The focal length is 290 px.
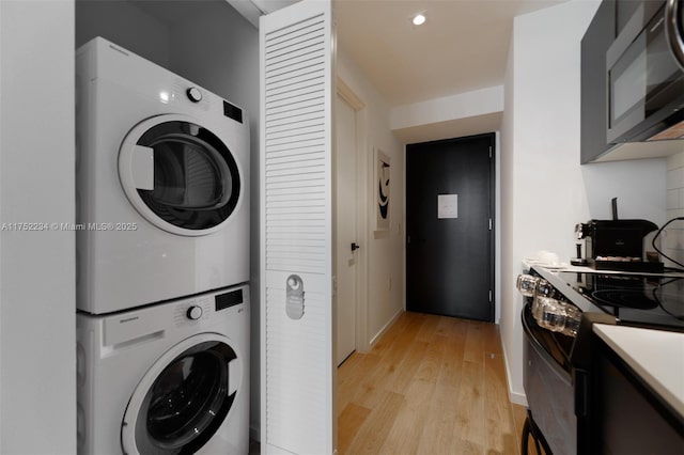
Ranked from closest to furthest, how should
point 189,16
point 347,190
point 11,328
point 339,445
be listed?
point 11,328 < point 339,445 < point 189,16 < point 347,190

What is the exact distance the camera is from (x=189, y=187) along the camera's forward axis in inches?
44.3

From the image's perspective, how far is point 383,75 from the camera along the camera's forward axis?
246cm

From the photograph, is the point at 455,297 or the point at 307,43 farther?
the point at 455,297

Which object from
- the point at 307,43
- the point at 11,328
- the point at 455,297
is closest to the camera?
the point at 11,328

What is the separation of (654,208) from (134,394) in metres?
2.43

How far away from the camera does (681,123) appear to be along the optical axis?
88cm

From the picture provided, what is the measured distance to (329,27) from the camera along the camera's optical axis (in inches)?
42.6

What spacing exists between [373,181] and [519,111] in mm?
1185

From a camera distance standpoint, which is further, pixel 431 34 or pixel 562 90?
pixel 431 34

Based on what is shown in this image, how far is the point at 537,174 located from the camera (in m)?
1.70

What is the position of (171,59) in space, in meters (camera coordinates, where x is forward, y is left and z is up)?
(1.84, 1.10, 1.08)

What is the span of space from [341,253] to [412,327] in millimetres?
1420

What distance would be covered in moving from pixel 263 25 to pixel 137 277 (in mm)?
1119

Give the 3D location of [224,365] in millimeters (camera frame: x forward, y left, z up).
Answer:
(1200, 492, -582)

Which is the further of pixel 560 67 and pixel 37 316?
pixel 560 67

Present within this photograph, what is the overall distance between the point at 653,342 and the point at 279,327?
113 centimetres

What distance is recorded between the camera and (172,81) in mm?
1035

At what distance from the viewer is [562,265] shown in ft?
4.73

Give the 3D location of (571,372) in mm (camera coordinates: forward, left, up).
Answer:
(668, -537, -339)

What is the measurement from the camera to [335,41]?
114cm

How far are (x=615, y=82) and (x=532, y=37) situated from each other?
0.76m

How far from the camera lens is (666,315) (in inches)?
25.9
